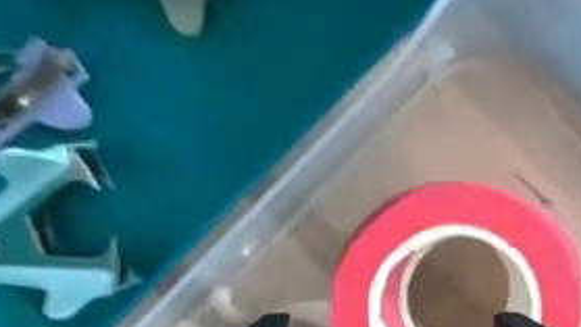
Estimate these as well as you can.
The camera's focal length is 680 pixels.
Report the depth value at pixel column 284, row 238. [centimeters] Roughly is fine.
22cm
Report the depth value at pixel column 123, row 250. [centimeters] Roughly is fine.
22cm
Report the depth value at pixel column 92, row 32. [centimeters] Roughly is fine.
22cm
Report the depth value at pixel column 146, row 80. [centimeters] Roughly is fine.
22cm
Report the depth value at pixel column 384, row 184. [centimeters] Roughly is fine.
22cm
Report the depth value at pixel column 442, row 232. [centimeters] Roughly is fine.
16cm
